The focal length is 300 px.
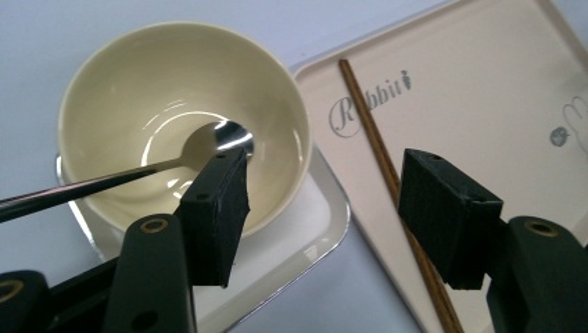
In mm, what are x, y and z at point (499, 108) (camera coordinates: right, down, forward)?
(213, -60, 310)

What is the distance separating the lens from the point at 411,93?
11.01 inches

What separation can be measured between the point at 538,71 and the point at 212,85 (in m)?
0.37

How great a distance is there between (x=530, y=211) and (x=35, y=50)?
42.9 cm

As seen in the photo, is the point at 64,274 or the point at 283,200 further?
the point at 64,274

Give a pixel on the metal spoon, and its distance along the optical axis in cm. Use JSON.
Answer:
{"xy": [131, 178], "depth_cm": 14.8}

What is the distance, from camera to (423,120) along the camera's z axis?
10.87 inches

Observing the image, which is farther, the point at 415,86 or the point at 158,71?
the point at 415,86

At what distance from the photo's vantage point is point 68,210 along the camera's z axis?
184 mm

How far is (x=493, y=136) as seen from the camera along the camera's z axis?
297 mm

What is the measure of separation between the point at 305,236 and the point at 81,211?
5.71 inches

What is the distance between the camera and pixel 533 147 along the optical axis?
309 millimetres

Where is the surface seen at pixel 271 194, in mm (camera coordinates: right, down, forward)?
(-13, 16, 174)

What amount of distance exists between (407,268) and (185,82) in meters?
0.21

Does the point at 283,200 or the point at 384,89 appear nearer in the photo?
the point at 283,200

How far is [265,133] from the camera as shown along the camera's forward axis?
205 mm

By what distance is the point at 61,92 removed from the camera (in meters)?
0.20

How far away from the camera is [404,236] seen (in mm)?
240
